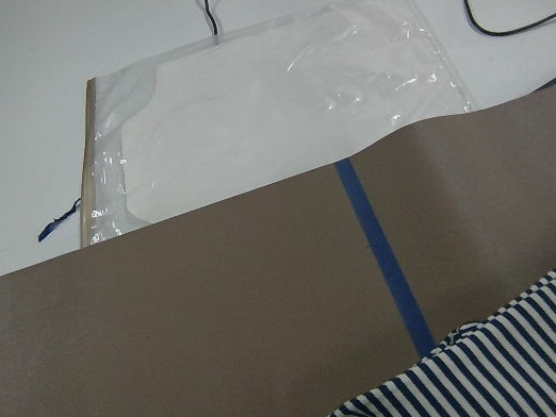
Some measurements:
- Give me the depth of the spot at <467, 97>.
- roughly 46.5 cm
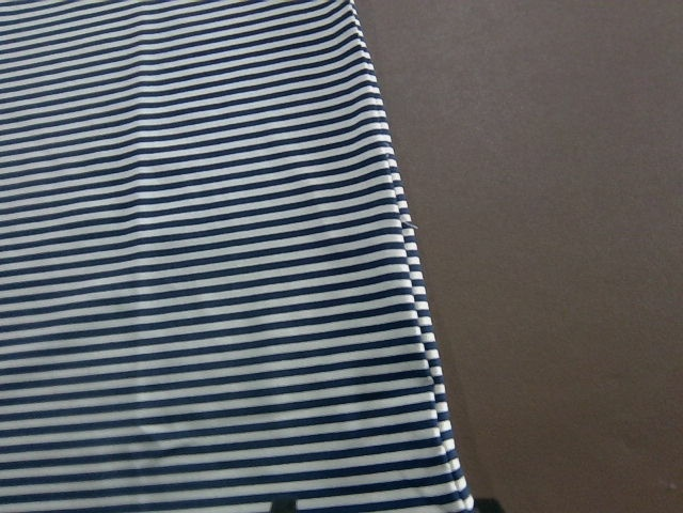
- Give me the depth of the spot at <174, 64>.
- roughly 24.9 cm
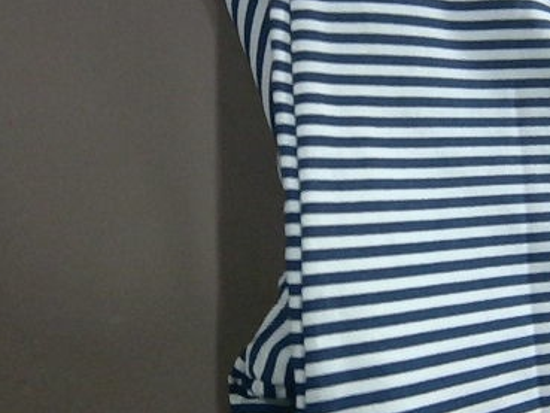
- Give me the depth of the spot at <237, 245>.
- roughly 20.7 cm
